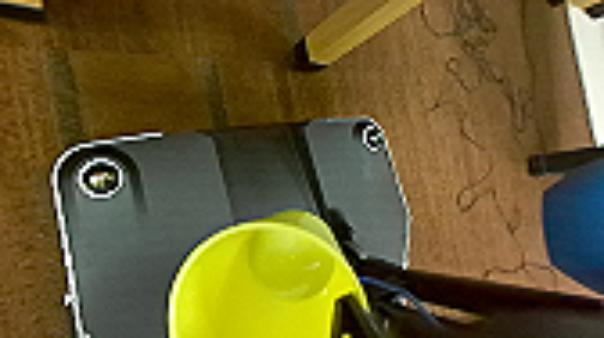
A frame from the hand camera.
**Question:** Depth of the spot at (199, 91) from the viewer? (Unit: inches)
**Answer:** about 32.8 inches

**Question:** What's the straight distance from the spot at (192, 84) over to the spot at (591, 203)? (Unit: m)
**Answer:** about 0.798 meters

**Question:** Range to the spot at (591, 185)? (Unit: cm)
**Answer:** about 28.5 centimeters

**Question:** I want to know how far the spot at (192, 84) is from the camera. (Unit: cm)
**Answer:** about 82.7 centimeters

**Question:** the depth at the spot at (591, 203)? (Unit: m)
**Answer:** about 0.278 meters

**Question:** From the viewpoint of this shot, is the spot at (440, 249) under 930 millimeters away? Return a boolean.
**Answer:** false

